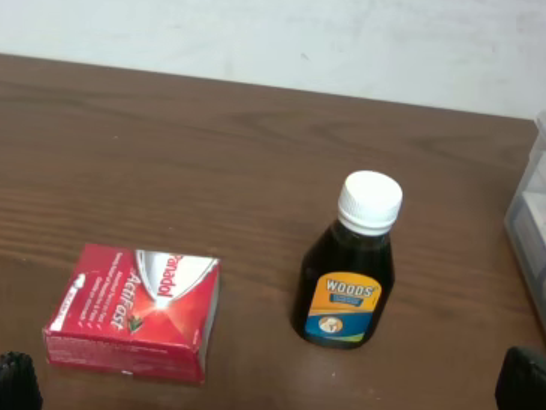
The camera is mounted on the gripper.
Does the photo show a red box?
Yes
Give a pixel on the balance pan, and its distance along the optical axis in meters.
I can't tell, because I don't see any balance pan.
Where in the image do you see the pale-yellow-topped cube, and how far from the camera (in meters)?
I can't tell, because I don't see any pale-yellow-topped cube.
